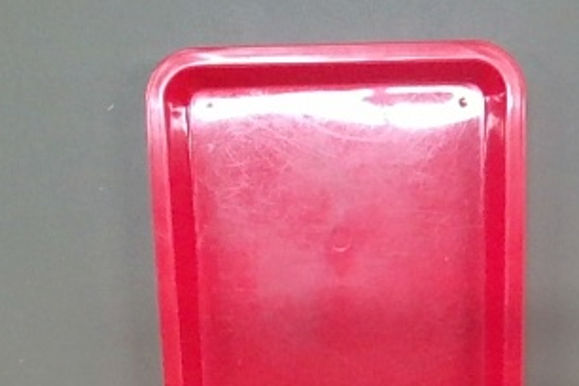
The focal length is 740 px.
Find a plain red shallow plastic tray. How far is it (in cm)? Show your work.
Location: (337, 184)
Edges: (159, 276), (520, 268)
Apparent span = √((520 - 159)² + (276 - 268)²) = 361 px
Real span ≈ 26.1 cm
Distance = focal length · real span / apparent span = 740 · 26.1 / 361 = 53.5 cm
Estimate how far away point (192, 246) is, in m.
0.549
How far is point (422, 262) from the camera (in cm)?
55.4
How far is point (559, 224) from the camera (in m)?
0.551
